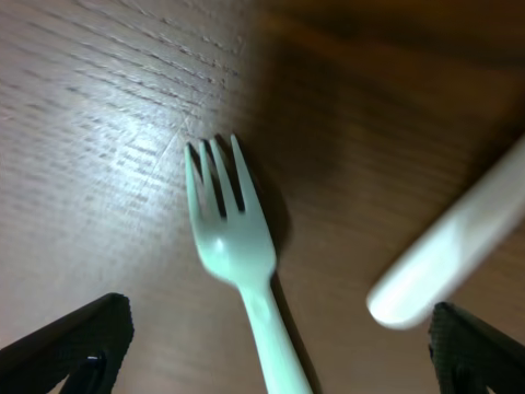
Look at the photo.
Query: what sideways move puts the gripper in line with the white fork seen at (231, 236) in metres? Leave out the unit. Use signs: + is left.
Result: +0.015
Query: Approach-axis distance from fingertips to the white fork seen at (231, 236), please. In metres, please. Leave out the unit.
Result: 0.026
